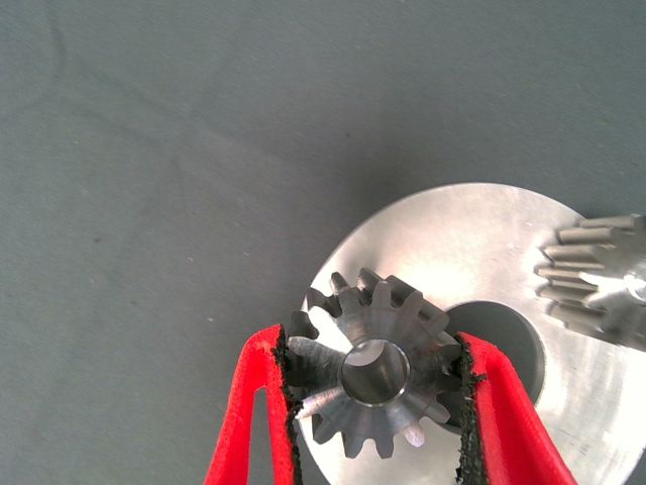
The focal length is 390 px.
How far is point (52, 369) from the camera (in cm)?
14.4
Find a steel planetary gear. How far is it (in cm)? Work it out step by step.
Position in the image: (368, 384)
Endpoints: (373, 273), (373, 440)
Apparent span = 440 - 273 = 167 px
Real span ~ 3.8 cm
Depth = focal length * real span / apparent span = 390 * 3.8 / 167 = 8.9 cm
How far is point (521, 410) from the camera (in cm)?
6.9
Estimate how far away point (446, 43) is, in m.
0.149
